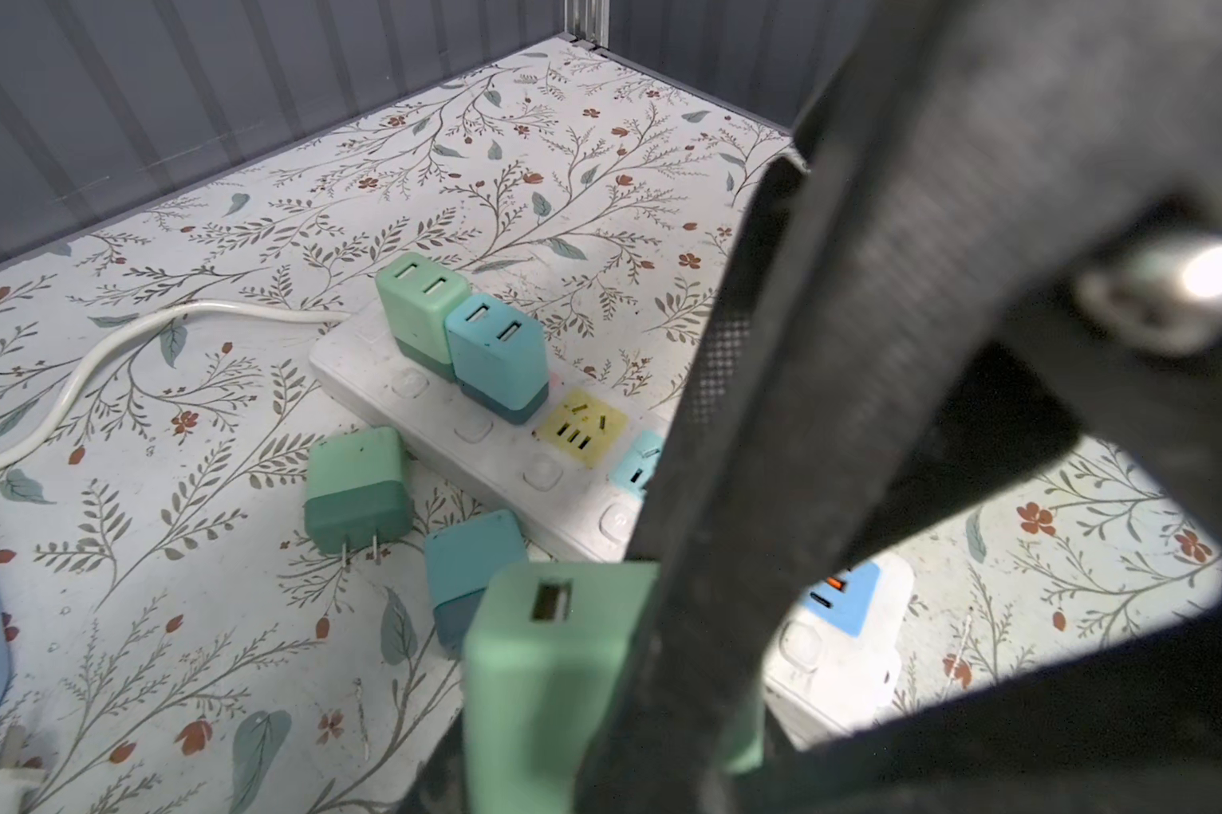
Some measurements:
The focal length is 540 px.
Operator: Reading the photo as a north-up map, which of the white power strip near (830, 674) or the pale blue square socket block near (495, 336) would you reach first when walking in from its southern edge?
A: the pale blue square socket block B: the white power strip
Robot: B
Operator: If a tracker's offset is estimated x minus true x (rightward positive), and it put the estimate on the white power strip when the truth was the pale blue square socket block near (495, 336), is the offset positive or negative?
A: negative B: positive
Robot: B
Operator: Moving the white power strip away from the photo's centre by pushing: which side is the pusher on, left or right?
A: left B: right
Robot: A
